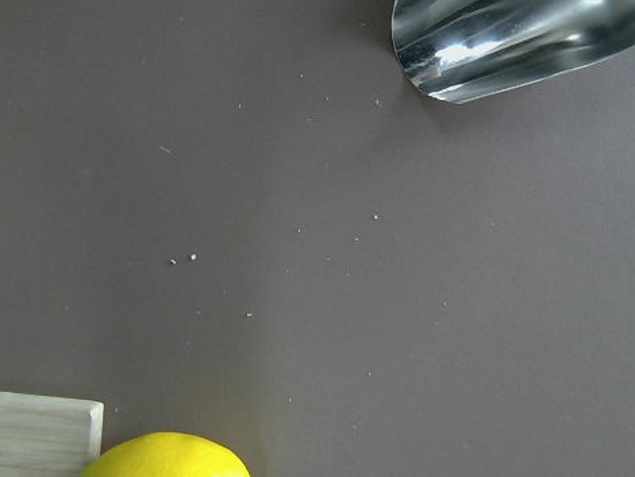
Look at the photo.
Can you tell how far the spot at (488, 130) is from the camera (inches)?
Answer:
Roughly 13.5in from the viewpoint.
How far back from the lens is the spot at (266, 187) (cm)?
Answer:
The depth is 34.8cm.
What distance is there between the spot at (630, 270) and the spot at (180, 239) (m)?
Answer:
Roughly 0.254m in a straight line.
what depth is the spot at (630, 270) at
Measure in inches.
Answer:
Around 13.7in.
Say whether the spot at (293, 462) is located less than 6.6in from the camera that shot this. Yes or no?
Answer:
No.
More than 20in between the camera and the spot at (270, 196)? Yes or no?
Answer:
No.
